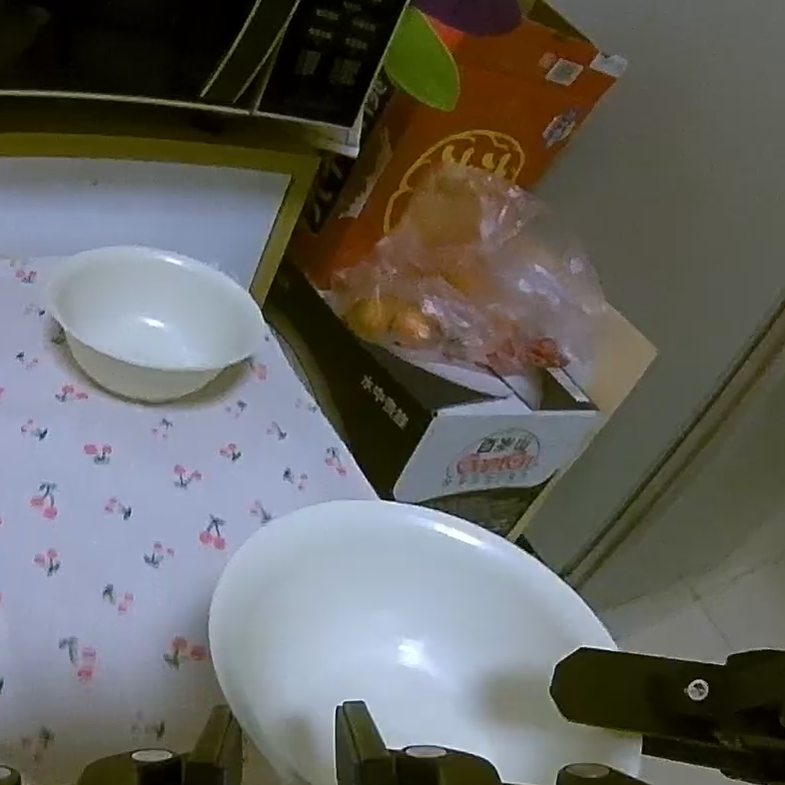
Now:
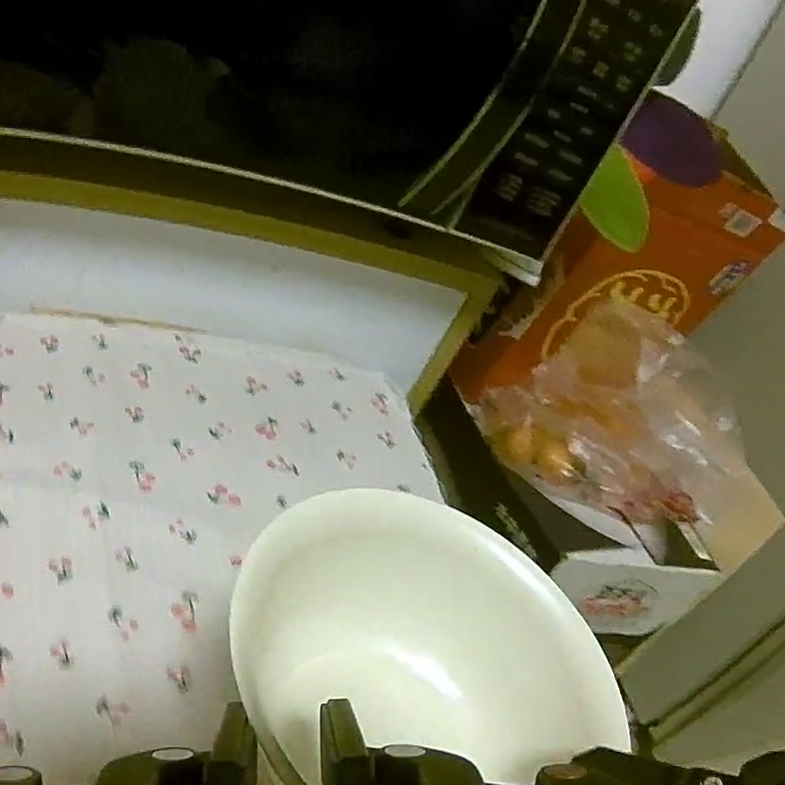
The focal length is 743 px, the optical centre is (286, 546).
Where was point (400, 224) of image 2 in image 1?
[208, 116]
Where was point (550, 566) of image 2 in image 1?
[422, 430]
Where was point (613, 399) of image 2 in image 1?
[461, 259]
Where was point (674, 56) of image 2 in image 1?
out of view
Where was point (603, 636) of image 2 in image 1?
[494, 493]
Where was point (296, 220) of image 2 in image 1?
[108, 132]
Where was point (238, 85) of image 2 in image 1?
[27, 12]
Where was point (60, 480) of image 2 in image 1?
out of view
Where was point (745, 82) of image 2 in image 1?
out of view
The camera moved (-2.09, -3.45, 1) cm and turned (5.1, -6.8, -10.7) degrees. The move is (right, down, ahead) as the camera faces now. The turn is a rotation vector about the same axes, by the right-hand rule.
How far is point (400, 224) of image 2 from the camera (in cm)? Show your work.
Same point in image 1: (208, 116)
Lens distortion: too large to triangulate
Depth ≈ 46.3 cm
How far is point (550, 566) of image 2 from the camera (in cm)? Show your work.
Same point in image 1: (422, 430)
Lens distortion: too large to triangulate
Depth ≈ 58.7 cm
